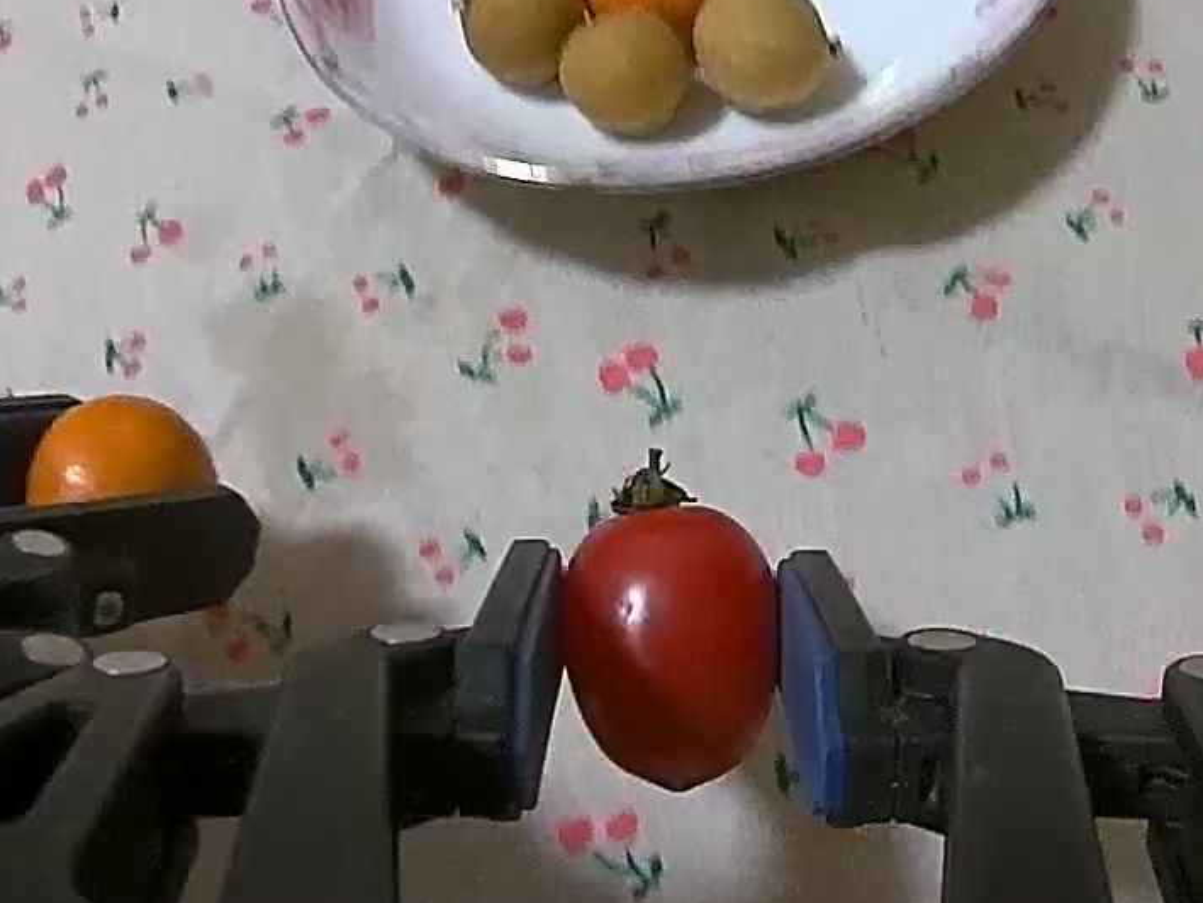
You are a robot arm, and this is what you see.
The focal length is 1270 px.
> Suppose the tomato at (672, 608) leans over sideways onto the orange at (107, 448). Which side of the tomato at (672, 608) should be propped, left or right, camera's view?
left
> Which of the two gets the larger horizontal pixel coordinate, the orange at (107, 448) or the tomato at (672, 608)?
the tomato
